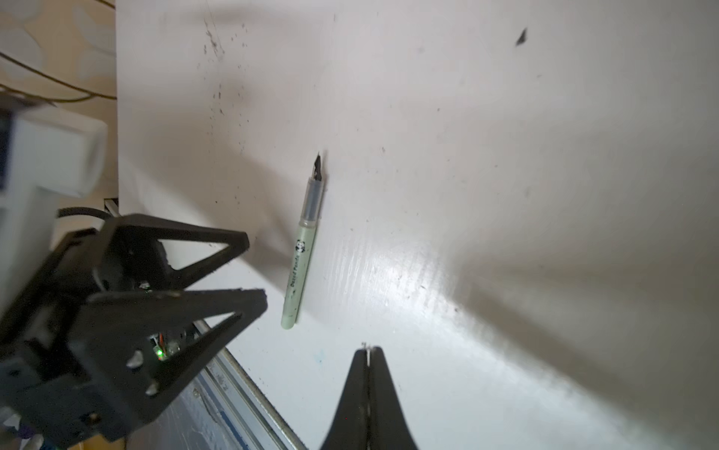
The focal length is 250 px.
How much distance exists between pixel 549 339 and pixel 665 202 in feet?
0.197

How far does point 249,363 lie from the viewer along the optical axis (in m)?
0.241

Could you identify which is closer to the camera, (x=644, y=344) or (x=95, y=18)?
(x=644, y=344)

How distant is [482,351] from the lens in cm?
11.9

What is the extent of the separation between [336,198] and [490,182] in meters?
0.090

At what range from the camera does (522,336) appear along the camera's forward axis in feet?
0.357

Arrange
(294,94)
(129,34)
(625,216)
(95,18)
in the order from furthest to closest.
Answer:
(95,18), (129,34), (294,94), (625,216)

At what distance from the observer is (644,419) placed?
0.293 ft

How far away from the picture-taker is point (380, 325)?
15.0 cm

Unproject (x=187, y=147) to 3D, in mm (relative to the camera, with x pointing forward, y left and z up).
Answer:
(281, 202, 74)

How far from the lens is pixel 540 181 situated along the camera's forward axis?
10.0 cm

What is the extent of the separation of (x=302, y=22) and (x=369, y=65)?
0.216 ft

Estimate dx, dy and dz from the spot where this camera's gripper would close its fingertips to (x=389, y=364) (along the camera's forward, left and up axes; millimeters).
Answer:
(55, -13, -30)

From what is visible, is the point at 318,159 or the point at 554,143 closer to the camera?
the point at 554,143

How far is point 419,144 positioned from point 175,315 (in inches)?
5.79

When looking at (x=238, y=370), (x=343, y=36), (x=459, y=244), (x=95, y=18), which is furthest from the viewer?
(x=95, y=18)

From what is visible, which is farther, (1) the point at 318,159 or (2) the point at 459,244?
(1) the point at 318,159

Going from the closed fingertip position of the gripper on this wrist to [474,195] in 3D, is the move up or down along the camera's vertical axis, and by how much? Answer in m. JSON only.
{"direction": "up", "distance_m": 0.060}

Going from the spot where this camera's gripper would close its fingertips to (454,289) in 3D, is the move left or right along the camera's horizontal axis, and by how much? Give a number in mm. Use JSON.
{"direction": "right", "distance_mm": 43}

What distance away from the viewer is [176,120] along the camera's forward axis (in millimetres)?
291

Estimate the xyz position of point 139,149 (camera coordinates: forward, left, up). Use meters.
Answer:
(0.376, 0.343, 0.096)

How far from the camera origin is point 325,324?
0.177 meters

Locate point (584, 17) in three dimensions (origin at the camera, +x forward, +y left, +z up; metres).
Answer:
(0.090, -0.077, 0.067)

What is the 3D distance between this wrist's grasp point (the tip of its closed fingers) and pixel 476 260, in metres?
0.065

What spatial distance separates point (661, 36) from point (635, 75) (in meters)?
0.011

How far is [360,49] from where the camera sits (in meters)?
0.142

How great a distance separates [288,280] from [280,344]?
0.055 meters
